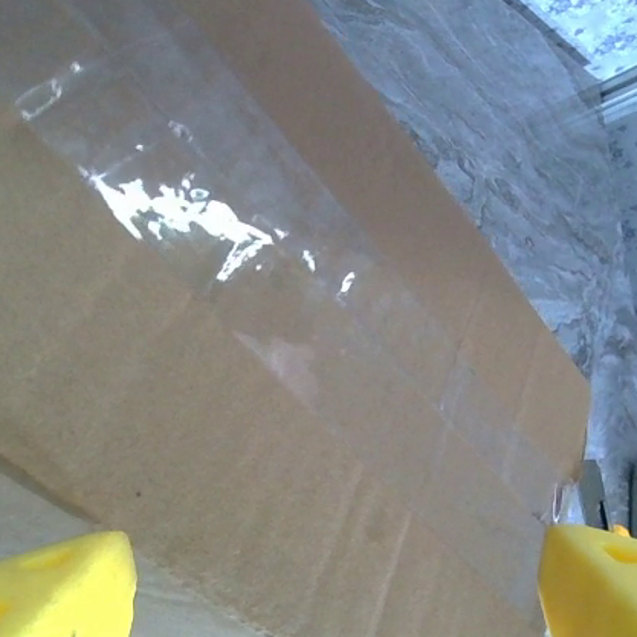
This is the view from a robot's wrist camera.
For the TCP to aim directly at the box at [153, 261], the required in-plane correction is 0.032 meters left and 0.038 meters up.
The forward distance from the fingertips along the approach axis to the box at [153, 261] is 0.030 meters.
